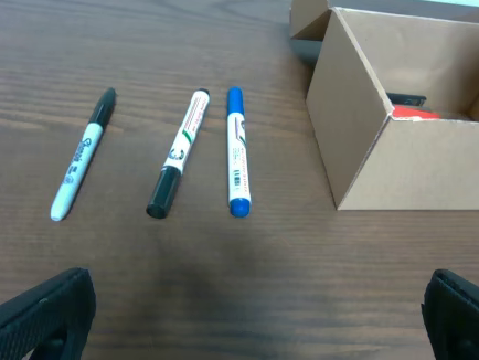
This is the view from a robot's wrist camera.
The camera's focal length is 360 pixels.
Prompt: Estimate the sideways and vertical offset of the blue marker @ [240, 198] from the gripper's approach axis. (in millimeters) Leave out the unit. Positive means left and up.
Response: [+11, -64]

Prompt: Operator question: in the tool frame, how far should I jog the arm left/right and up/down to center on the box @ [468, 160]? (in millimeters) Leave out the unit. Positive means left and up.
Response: [-145, -34]

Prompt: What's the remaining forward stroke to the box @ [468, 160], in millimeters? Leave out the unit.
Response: 148

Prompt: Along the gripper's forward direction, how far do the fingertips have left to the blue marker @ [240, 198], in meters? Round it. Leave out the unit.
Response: 0.15

